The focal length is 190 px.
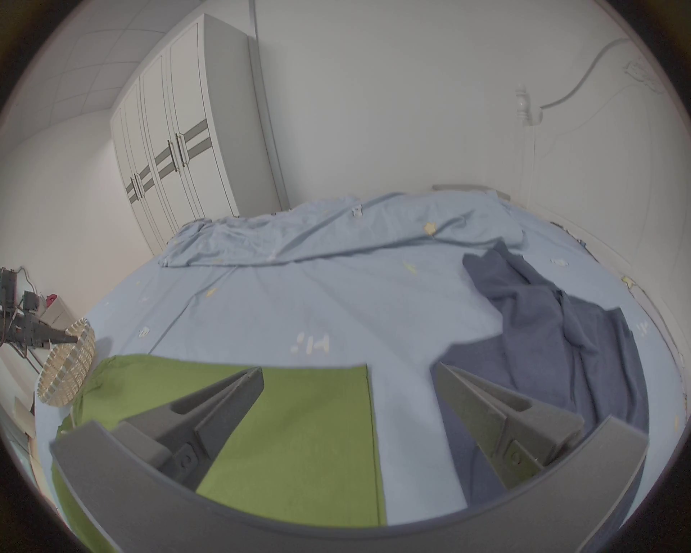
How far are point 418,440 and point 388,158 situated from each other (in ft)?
4.723

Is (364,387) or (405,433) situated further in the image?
(364,387)

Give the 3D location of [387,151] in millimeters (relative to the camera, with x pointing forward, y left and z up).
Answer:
(1131, -303, 870)

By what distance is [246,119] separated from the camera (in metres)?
0.954

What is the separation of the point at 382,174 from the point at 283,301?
1260 mm

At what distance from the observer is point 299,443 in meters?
0.127

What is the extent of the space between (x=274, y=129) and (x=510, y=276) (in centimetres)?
164.0

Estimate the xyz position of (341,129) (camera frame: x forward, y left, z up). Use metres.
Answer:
(1.092, 0.024, 1.031)

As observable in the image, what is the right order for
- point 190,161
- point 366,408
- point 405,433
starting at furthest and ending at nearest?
point 190,161
point 366,408
point 405,433

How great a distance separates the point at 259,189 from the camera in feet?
3.931

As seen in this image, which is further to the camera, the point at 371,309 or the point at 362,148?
the point at 362,148

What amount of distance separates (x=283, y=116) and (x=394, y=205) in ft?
4.272

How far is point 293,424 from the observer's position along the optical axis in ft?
0.465

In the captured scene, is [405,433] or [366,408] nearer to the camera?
[405,433]

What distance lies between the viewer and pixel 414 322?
231mm

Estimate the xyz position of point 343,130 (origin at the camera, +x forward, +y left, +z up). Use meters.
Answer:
(1.096, 0.006, 1.020)

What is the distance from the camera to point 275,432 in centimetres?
13.4

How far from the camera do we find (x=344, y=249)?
1.357 ft

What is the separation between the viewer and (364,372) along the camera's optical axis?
18.2 centimetres

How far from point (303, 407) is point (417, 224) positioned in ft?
1.384

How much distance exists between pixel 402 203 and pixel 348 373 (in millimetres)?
450

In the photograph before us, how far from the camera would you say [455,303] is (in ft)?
0.805

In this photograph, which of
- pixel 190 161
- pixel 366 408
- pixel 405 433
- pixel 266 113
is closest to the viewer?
pixel 405 433
